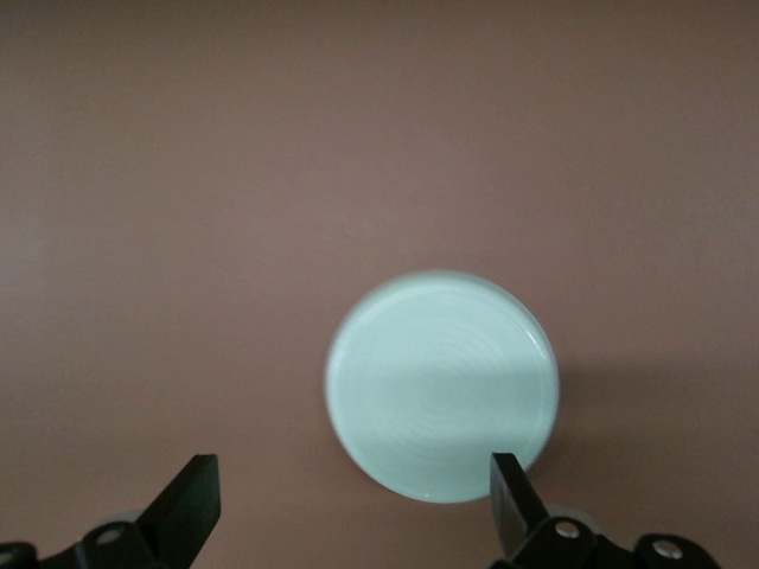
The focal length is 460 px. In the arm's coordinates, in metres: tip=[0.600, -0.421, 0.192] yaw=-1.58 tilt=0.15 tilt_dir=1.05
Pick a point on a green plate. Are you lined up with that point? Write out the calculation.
Green plate: pixel (444, 376)
Spot straight below the gripper: (401, 367)
Offset right in the image ≈ 0.031 m
Offset up in the image ≈ -0.008 m
Image right, in the arm's axes = (cos(yaw), sin(yaw)) = (cos(-1.58), sin(-1.58)) = (-0.009, -1.000)
Image up, in the arm's axes = (-sin(yaw), cos(yaw)) = (1.000, -0.009)
Move = offset right · image right + offset up · image up = 0.031 · (-0.009, -1.000) + (-0.008) · (1.000, -0.009) = (-0.008, -0.031) m
New position = tip + move = (0.600, -0.421) + (-0.008, -0.031) = (0.592, -0.452) m
Distance to move = √((-0.008)² + (-0.031)²) = 0.032 m
Lined up (within 0.02 m)? 0.032 ≥ 0.02, so no
